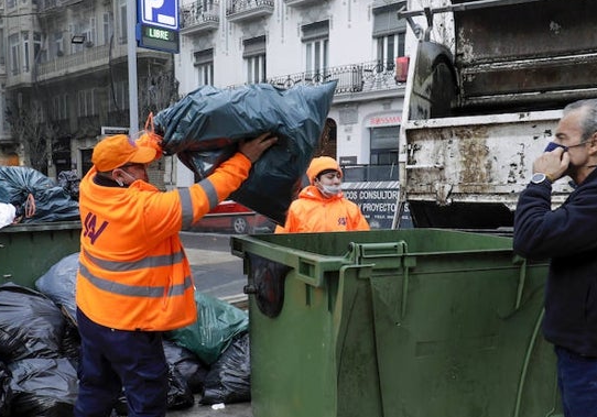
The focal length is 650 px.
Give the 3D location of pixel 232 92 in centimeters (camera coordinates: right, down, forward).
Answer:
(-28, -47, 268)

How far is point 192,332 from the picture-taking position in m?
4.10

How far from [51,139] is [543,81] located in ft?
87.8

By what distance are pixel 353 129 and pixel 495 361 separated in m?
18.5

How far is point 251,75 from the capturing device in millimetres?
23474

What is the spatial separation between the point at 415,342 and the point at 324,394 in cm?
36

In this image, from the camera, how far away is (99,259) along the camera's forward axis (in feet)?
8.76

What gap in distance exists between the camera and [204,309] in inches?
167

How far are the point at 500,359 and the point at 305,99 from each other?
1287 mm

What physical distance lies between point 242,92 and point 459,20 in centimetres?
384

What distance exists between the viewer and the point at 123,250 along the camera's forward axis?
2611 millimetres

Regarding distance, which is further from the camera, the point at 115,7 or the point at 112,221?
the point at 115,7

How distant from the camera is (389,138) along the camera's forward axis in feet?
65.9

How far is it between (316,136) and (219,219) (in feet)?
35.8

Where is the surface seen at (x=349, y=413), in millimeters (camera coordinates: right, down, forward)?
(162, 692, 2215)

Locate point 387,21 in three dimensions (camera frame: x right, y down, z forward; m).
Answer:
(2.44, -5.44, 20.14)

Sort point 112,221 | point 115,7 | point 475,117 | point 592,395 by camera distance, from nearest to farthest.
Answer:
1. point 592,395
2. point 112,221
3. point 475,117
4. point 115,7

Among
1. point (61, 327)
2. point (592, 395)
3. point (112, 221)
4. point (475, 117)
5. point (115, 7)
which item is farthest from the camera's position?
point (115, 7)

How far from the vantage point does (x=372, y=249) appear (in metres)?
2.23

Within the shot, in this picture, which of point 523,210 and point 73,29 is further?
point 73,29

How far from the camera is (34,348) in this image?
338 cm

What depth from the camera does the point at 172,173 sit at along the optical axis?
26.0 m

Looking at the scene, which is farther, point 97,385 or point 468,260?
point 97,385
